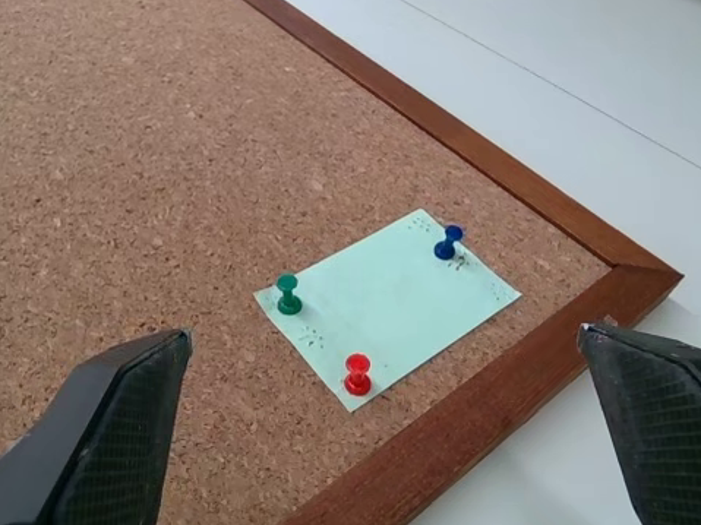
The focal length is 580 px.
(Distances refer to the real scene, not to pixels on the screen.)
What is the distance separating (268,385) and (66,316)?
6.4cm

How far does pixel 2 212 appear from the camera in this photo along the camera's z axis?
0.189m

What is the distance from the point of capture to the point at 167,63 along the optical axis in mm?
268

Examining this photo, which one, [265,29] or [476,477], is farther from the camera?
[265,29]

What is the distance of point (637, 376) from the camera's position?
8.8 centimetres

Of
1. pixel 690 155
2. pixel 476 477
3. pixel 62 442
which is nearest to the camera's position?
pixel 62 442

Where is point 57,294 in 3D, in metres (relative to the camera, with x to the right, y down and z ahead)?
(-0.089, 0.010, 0.170)

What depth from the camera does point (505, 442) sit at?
160mm

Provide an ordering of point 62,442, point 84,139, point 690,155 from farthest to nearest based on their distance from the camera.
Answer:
point 690,155 > point 84,139 > point 62,442

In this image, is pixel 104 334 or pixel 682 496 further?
pixel 104 334

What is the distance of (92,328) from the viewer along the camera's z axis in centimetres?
16.5

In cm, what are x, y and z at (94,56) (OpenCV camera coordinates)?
(-11.9, -9.5, 26.6)

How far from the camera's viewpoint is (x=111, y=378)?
2.89 inches

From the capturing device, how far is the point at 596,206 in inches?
9.83

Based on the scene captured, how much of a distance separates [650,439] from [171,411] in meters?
0.074

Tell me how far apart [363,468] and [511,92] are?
0.742 feet

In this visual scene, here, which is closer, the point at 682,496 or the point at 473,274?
the point at 682,496

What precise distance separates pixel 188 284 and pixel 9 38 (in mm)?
186

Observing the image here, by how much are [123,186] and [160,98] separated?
0.056 metres

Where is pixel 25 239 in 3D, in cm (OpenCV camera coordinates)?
(-10.5, -0.8, 18.2)

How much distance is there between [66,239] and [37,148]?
1.98 inches

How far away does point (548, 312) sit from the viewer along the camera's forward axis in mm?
187

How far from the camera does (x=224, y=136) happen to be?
230mm
